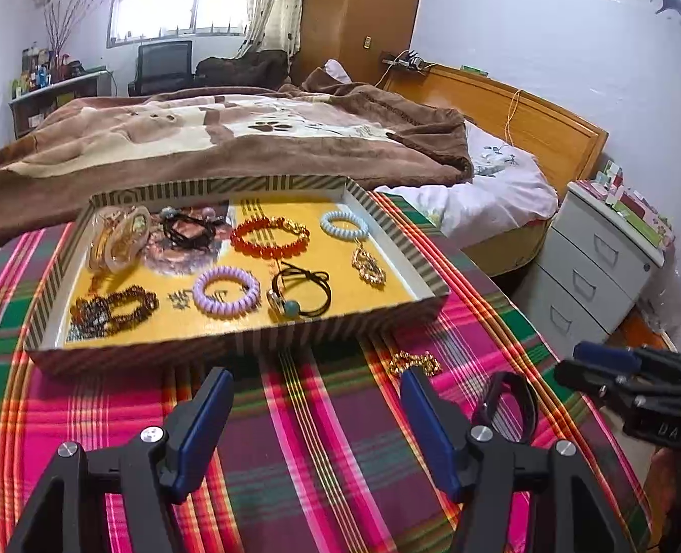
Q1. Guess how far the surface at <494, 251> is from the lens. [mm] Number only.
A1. 796

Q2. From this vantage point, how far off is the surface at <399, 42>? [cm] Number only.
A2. 168.9

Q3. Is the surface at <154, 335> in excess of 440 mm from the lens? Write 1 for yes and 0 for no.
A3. 0

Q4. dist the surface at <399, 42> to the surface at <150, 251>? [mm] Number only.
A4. 2235

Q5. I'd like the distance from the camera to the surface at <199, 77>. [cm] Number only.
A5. 173.3

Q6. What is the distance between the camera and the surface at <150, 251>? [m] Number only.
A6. 0.259

